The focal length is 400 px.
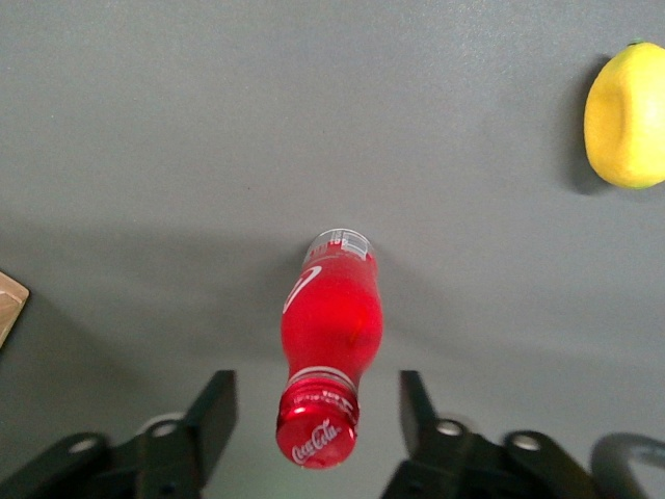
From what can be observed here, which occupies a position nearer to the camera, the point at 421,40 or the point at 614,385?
the point at 421,40

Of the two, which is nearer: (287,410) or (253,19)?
(287,410)

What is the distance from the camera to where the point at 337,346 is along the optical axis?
155mm

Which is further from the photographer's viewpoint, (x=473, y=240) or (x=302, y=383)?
(x=473, y=240)

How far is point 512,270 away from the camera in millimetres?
301

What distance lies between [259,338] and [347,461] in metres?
0.14

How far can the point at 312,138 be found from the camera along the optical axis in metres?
0.28

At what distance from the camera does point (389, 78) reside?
267 millimetres

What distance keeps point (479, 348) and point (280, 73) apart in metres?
0.26

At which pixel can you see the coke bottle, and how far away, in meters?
[331,337], 0.159 meters

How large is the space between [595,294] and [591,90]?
0.490 feet

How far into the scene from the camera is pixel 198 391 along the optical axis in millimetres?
337

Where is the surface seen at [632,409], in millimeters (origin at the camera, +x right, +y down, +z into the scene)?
(246, 133, 331)

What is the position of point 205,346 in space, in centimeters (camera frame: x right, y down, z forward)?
(-10.8, 7.9, 32.5)

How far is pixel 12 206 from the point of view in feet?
0.98

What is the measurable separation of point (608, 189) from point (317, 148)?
8.23 inches

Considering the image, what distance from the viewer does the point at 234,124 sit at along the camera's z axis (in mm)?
278

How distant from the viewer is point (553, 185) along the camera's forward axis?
283mm
